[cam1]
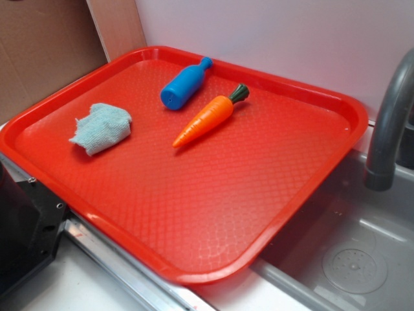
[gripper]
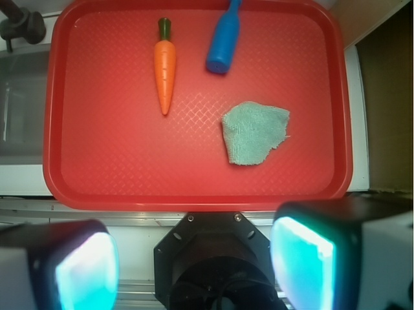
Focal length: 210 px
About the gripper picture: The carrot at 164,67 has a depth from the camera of 28 centimetres.
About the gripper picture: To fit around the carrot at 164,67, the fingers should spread 3 centimetres.
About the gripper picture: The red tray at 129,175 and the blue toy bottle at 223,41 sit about 22 centimetres from each other.
